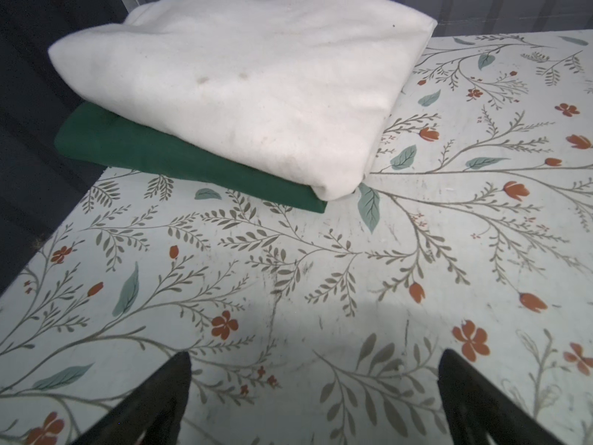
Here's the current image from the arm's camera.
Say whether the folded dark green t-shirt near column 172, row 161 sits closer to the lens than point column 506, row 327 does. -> no
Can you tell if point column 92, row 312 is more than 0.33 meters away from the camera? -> no
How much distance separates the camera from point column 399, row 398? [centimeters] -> About 10.9 centimeters.
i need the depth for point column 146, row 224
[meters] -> Looks like 0.193 meters.
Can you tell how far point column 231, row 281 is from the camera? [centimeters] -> The camera is 15.6 centimeters from point column 231, row 281.
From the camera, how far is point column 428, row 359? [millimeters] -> Its depth is about 115 millimeters.
